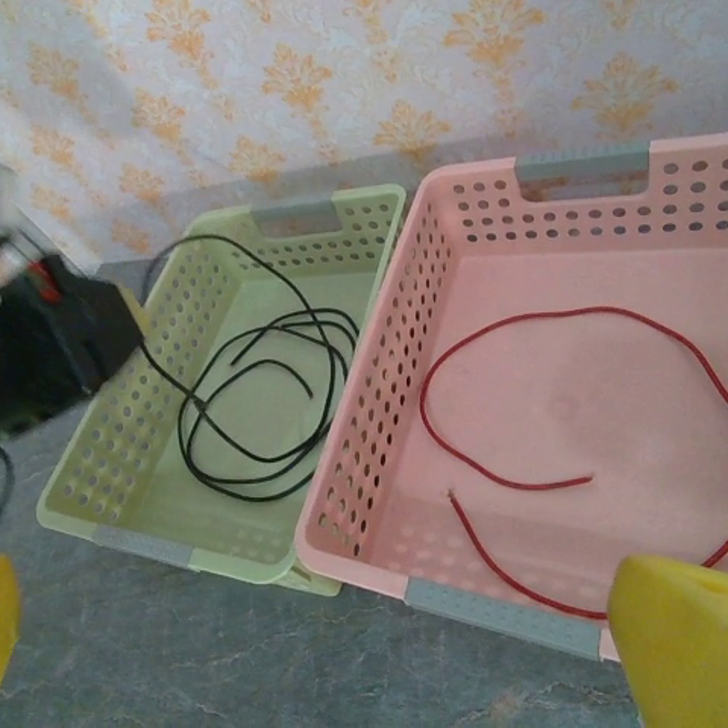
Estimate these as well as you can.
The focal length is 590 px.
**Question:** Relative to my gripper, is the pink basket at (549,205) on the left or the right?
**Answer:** right

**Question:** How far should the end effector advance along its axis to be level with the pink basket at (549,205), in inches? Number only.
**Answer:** 13.6

